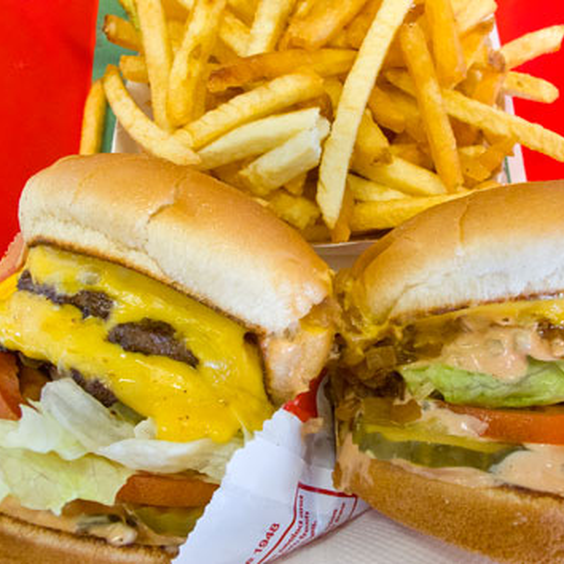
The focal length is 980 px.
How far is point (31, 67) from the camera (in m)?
0.470
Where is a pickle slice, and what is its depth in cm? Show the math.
Position in the image: (168, 520)
Edge pixels: (129, 510), (196, 521)
Span in pixels = √((196 - 129)² + (521 - 510)²) = 68 px
Real span ≈ 2.0 cm
Depth = focal length × real span / span in pixels = 980 × 2.0 / 68 = 28.8 cm
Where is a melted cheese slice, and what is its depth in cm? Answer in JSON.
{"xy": [136, 372], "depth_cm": 29.1}
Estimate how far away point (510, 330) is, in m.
0.304
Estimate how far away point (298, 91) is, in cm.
36.9
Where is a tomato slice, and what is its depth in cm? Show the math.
Position in the image: (166, 491)
Edge pixels: (120, 489), (214, 491)
Span in pixels = √((214 - 120)² + (491 - 489)²) = 94 px
Real span ≈ 2.8 cm
Depth = focal length × real span / span in pixels = 980 × 2.8 / 94 = 29.2 cm
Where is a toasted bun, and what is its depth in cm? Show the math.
Position in the image: (191, 247)
Edge pixels: (42, 171), (332, 327)
Span in pixels = √((332 - 42)² + (327 - 171)²) = 329 px
Real span ≈ 10.0 cm
Depth = focal length × real span / span in pixels = 980 × 10.0 / 329 = 29.8 cm
